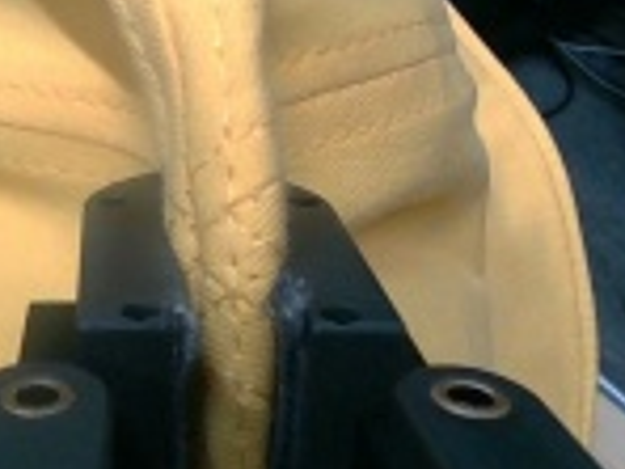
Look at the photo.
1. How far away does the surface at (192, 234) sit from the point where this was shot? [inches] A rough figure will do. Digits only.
4
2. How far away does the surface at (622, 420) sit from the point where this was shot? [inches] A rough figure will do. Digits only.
20
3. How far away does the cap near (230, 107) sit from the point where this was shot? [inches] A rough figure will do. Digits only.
4
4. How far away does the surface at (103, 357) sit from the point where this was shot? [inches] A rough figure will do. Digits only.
3
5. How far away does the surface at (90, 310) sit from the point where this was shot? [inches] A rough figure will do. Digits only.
3
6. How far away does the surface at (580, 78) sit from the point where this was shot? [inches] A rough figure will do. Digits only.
80
